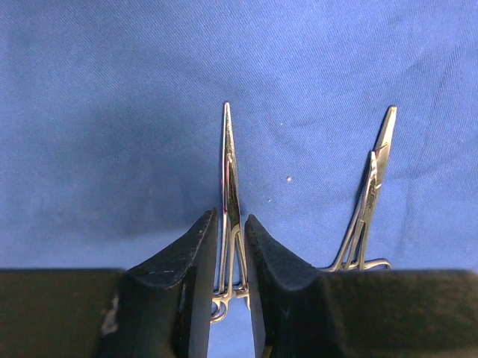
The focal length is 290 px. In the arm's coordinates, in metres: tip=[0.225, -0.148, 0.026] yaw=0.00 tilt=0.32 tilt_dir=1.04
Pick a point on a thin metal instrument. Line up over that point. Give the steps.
Thin metal instrument: pixel (233, 245)
Spot straight below the gripper: (229, 214)
Error right in the picture ≈ 0.002 m
Error up in the picture ≈ -0.024 m
Picture right, in the arm's axes = (cos(yaw), sin(yaw)) = (cos(0.00), sin(0.00)) = (1.000, 0.000)
Picture up, in the arm's axes = (-sin(yaw), cos(yaw)) = (0.000, 1.000)
Move = error right × picture right + error up × picture up = 0.002 × (1.000, 0.000) + (-0.024) × (0.000, 1.000) = (0.002, -0.024) m
New position = tip + move = (0.225, -0.148) + (0.002, -0.024) = (0.227, -0.172) m
Distance to move = √(0.002² + (-0.024)²) = 0.024 m
Already lined up (within 0.02 m)? 0.024 ≥ 0.02, so no
